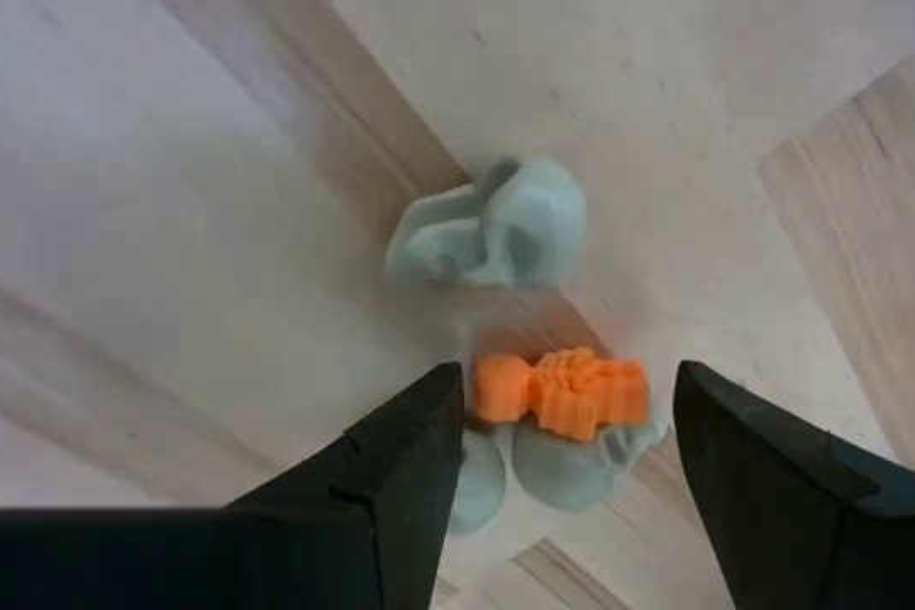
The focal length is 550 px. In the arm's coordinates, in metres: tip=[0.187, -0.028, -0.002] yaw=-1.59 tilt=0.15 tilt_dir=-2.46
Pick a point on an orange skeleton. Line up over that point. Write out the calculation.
Orange skeleton: at (583, 392)
Going straight down, the gripper lands at: (581, 396)
Offset right in the picture ≈ 0.001 m
Offset up in the picture ≈ 0.001 m
Picture right, in the arm's axes = (cos(yaw), sin(yaw)) = (cos(-1.59), sin(-1.59)) = (-0.019, -1.000)
Picture up, in the arm's axes = (-sin(yaw), cos(yaw)) = (1.000, -0.019)
Move = offset right × picture right + offset up × picture up = 0.001 × (-0.019, -1.000) + 0.001 × (1.000, -0.019) = (0.001, -0.001) m
Goal = tip + move = (0.187, -0.028) + (0.001, -0.001) = (0.188, -0.029) m
Length of the move = √(0.001² + (-0.001)²) = 0.001 m
Lined up already (within 0.02 m)? 0.001 < 0.02, so yes
